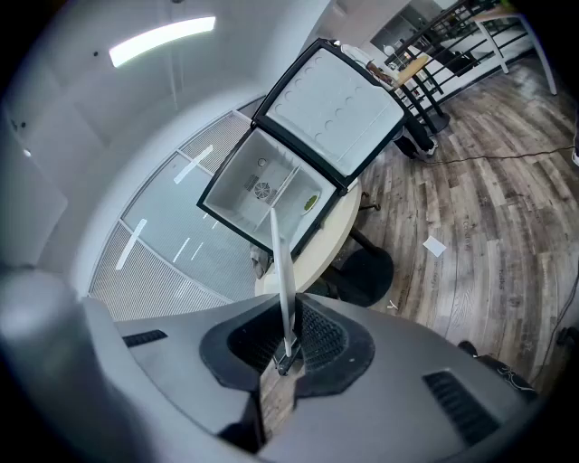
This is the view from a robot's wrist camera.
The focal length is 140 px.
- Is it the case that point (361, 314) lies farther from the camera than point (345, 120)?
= no
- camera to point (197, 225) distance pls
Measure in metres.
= 1.362
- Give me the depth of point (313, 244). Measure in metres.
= 0.559
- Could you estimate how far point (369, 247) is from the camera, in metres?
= 1.052
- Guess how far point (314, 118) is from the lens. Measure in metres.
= 0.406
